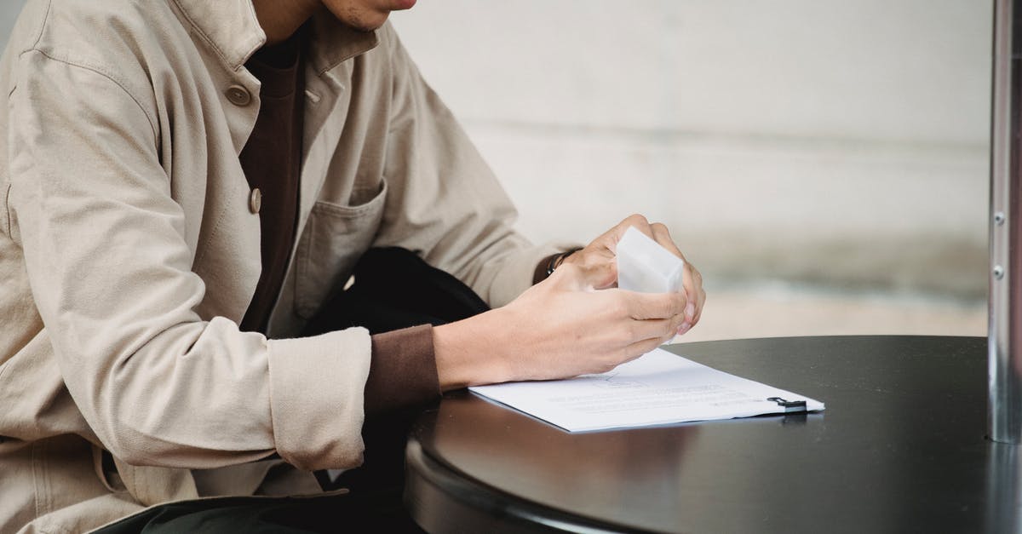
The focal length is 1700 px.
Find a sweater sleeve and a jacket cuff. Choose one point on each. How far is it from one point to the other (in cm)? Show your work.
Sweater sleeve: pixel (402, 370), depth ≈ 153.3 cm
Jacket cuff: pixel (318, 398), depth ≈ 149.5 cm
Gap in the image plane ≈ 7.4 cm
Depth gap = 153.3 - 149.5 = 3.8 cm
Total distance = sqrt(gap in the image plane^2 + depth gap^2) = sqrt(7.4^2 + 3.8^2) = 8.3 cm
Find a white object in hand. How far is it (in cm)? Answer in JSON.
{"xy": [647, 265], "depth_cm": 159.6}
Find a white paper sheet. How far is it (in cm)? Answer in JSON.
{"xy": [644, 395], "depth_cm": 152.5}
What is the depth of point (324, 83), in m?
1.936
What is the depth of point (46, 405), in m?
1.617
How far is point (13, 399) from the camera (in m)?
1.627
